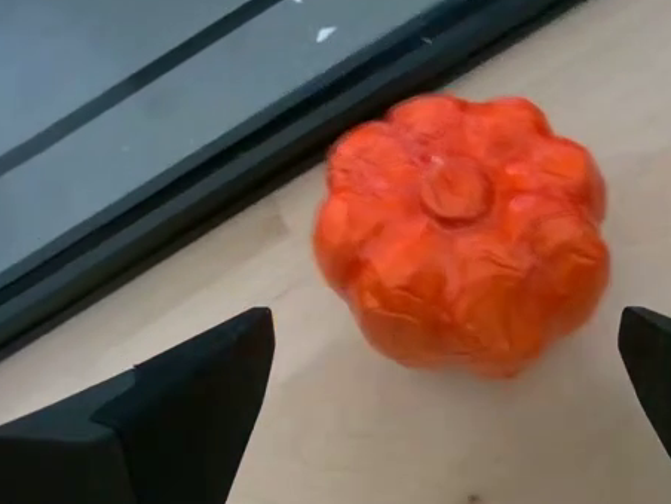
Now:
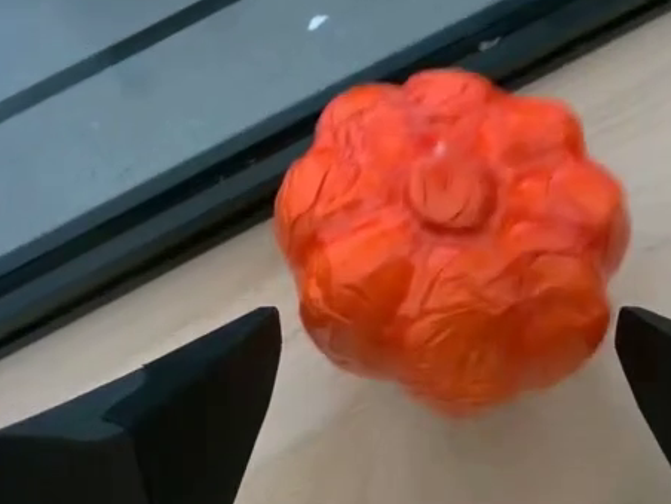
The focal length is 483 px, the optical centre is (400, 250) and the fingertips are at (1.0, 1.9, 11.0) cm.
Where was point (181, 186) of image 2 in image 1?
[175, 183]
